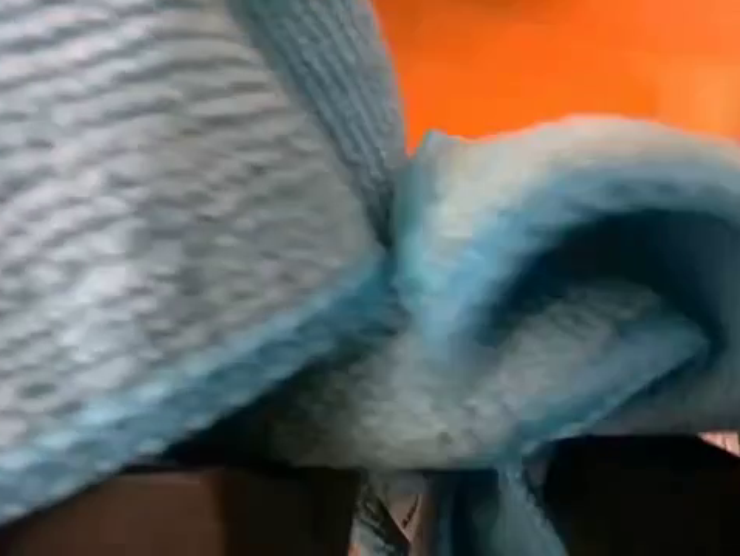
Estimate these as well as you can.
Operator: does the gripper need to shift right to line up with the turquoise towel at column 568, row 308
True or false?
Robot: true
